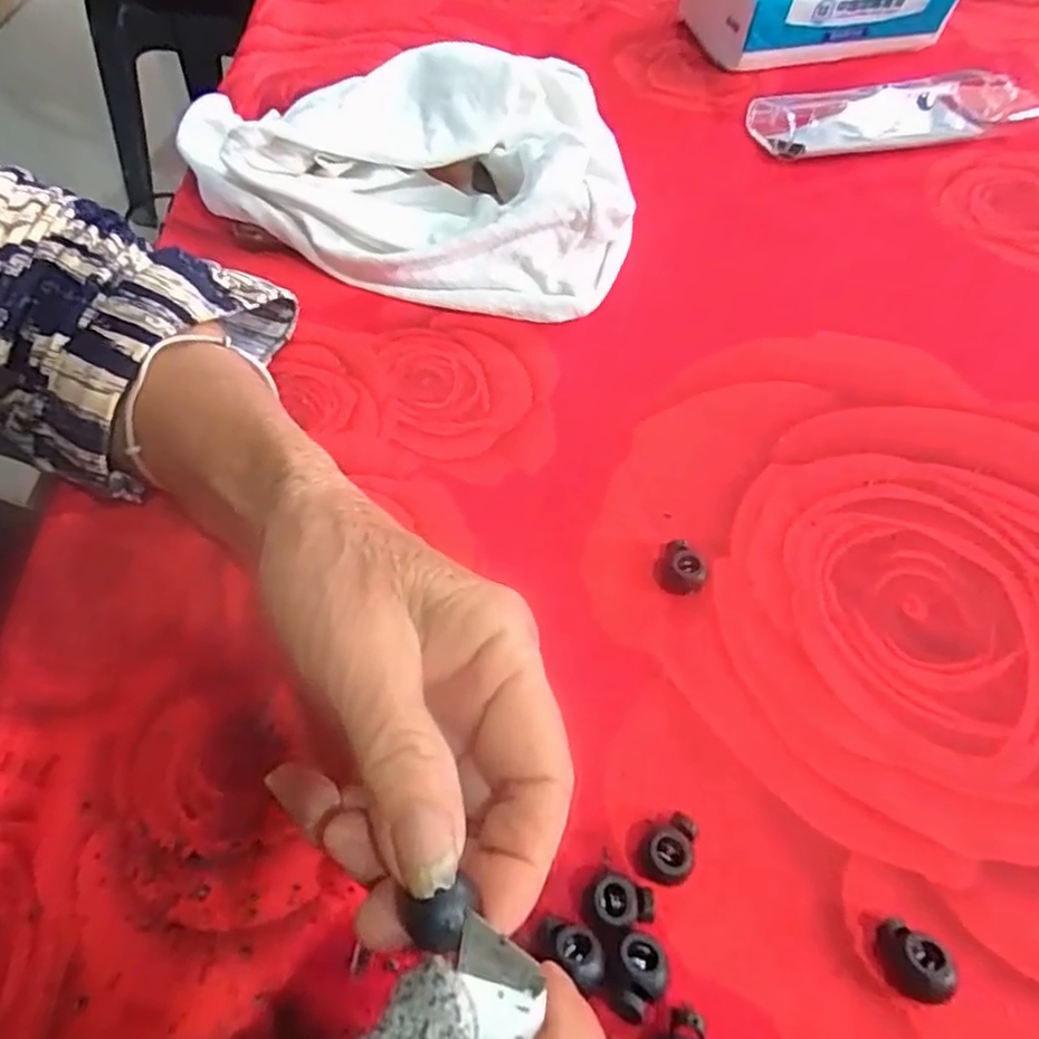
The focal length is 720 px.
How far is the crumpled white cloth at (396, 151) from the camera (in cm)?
36.6
